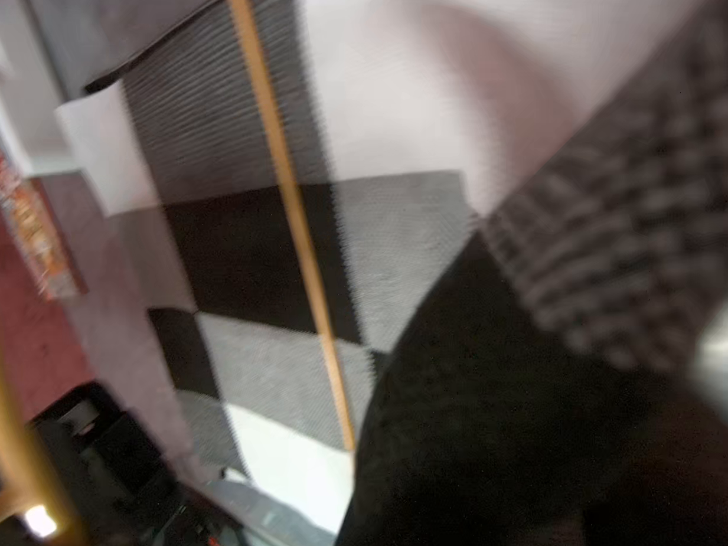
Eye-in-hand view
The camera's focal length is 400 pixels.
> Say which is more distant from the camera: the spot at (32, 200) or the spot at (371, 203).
the spot at (32, 200)
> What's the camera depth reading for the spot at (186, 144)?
229 millimetres
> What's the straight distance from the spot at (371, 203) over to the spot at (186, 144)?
133 millimetres
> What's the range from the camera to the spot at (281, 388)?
258 millimetres
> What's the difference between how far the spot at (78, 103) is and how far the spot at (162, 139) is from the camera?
39 millimetres
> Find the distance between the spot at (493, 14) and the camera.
98 millimetres
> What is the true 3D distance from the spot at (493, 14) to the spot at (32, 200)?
606 millimetres
